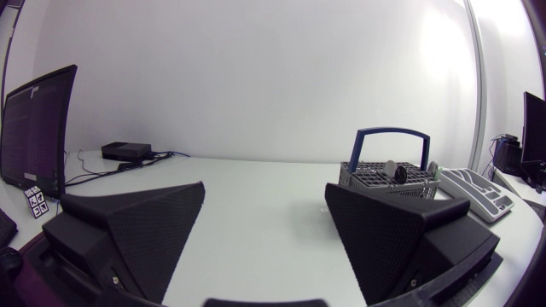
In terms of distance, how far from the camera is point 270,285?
0.726ft

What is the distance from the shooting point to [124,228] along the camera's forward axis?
4.3 centimetres

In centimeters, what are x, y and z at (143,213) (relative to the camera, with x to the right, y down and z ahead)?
(-4.2, 2.6, 5.3)

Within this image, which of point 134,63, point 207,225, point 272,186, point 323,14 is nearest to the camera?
point 207,225

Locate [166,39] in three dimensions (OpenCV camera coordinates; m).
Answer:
(-0.444, -0.451, 0.711)

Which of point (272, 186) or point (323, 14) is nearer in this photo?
point (272, 186)

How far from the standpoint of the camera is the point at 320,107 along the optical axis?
0.771 metres

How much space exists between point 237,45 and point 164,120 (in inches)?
18.15

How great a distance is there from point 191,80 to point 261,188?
0.535 m

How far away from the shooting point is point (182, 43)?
2.351 feet

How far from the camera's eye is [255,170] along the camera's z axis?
2.250 ft

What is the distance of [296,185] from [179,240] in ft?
1.733

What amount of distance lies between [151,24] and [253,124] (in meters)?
0.709

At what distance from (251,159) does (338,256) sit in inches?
23.19

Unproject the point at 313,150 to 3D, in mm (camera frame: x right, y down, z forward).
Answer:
(208, 49, 809)

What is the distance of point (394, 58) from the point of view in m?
0.711

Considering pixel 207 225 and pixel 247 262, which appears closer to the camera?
pixel 247 262

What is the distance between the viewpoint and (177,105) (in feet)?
2.545

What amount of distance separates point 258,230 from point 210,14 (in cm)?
82.8

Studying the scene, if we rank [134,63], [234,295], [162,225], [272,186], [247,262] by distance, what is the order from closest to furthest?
[162,225]
[234,295]
[247,262]
[272,186]
[134,63]

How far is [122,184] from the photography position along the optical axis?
0.472 meters

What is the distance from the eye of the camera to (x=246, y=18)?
0.694 metres

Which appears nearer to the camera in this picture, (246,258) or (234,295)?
(234,295)
